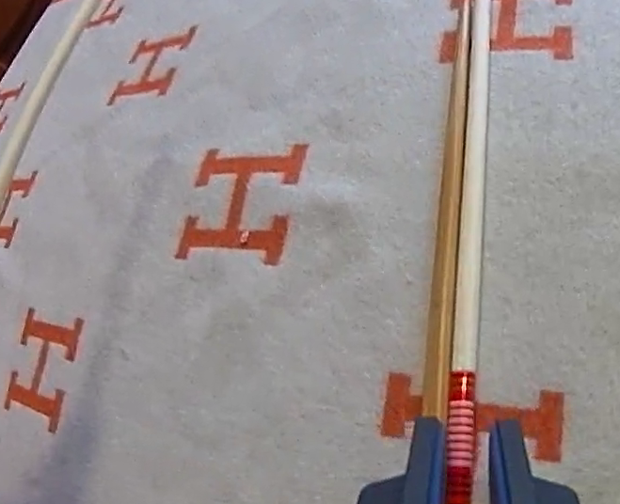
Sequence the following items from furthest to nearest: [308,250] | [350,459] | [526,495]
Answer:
[308,250] → [350,459] → [526,495]

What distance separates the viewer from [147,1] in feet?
1.046

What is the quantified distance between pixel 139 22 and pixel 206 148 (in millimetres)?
142

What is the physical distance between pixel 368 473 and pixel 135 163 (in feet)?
0.547

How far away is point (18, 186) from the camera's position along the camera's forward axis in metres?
0.294

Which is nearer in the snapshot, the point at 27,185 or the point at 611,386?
the point at 611,386

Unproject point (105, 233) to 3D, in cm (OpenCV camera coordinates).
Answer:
(-8.6, -0.8, 23.0)

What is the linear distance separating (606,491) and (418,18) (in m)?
0.172

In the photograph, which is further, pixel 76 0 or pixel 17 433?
pixel 76 0

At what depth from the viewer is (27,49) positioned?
396 millimetres

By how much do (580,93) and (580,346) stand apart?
3.13 inches

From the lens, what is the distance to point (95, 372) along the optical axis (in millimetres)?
200

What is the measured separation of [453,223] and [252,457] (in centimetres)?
8.6

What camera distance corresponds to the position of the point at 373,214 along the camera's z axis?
170 millimetres

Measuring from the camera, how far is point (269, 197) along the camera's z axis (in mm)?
193

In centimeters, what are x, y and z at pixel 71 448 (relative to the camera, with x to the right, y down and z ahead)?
(-9.2, 6.9, 19.2)

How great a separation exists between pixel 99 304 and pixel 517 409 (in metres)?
0.160

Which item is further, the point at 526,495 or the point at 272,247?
the point at 272,247

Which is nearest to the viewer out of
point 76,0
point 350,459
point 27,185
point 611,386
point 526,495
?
point 526,495

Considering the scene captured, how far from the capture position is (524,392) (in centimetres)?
12.7

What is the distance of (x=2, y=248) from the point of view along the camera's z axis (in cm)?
27.5

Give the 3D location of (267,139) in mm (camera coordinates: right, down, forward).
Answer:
(-16, -40, 206)

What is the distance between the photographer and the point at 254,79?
22.7 cm
